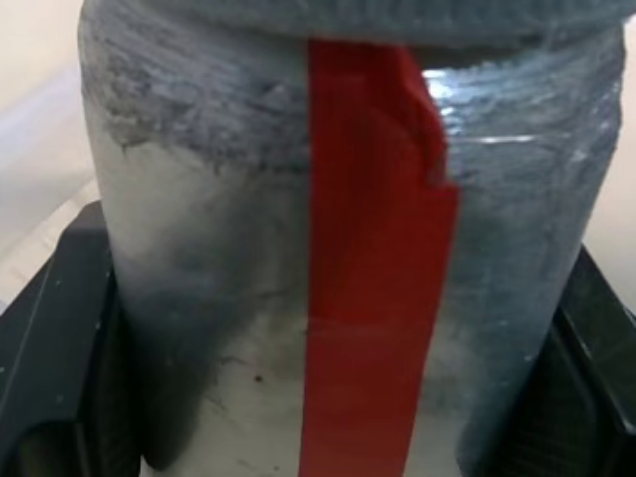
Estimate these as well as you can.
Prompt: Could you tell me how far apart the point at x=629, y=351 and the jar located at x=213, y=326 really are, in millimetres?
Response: 37 millimetres

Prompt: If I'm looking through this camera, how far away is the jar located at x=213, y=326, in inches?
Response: 2.4 inches

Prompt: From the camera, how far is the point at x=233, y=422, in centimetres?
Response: 6.6 centimetres

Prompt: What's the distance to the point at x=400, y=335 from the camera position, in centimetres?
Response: 5.9 centimetres

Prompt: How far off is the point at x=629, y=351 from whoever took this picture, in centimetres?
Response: 6.8 centimetres

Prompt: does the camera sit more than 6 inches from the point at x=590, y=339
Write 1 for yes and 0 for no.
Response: 0

